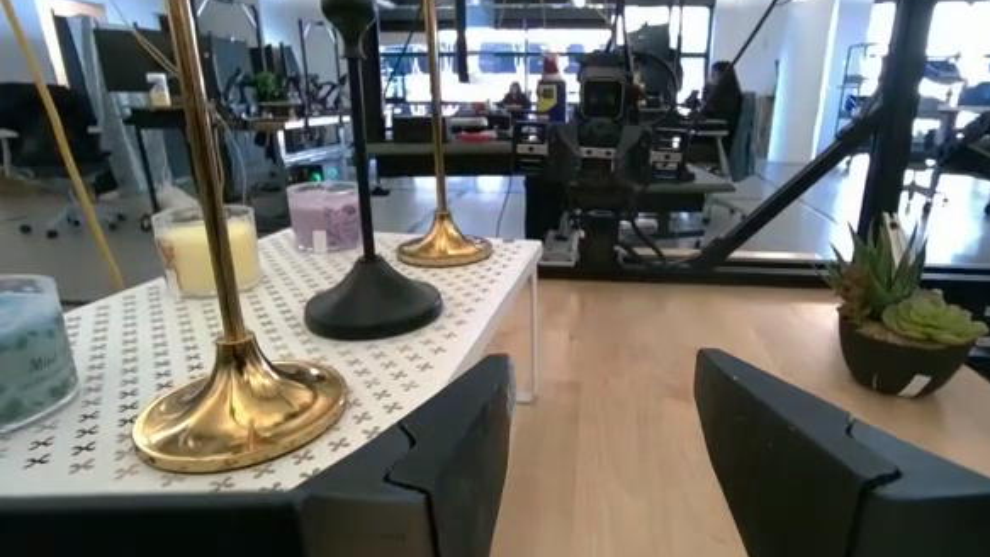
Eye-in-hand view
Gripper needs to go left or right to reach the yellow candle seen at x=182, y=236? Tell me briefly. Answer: Looks like left.
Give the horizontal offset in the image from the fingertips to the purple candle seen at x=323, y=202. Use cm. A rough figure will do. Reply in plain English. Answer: 17 centimetres left to line up with the purple candle seen at x=323, y=202.
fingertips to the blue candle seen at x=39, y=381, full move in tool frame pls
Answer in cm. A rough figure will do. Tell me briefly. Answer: Go 19 centimetres left, 4 centimetres down and 7 centimetres forward.
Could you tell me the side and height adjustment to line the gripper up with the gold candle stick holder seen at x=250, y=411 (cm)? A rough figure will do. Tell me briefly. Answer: Shift it 11 centimetres left and 5 centimetres down.
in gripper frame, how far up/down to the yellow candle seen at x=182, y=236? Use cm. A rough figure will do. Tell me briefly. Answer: Move the gripper 3 centimetres down.
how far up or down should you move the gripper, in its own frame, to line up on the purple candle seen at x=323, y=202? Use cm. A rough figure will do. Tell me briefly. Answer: Move 3 centimetres down.
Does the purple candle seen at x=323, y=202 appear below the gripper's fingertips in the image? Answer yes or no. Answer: No.
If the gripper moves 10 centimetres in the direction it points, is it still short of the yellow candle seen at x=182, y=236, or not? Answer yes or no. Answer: Yes
